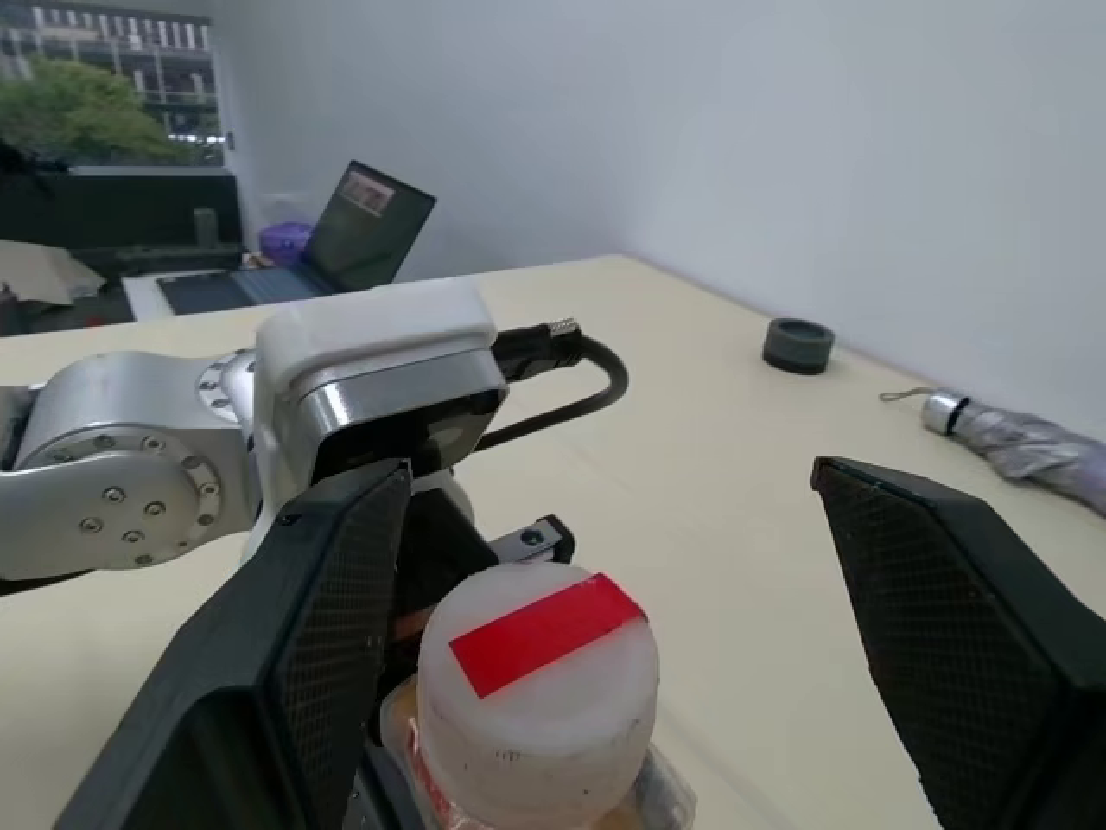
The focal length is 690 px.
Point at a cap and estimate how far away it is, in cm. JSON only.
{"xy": [538, 671], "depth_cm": 10.6}
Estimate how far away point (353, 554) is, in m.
0.079
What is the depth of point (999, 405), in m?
0.625
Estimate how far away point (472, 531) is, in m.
0.182
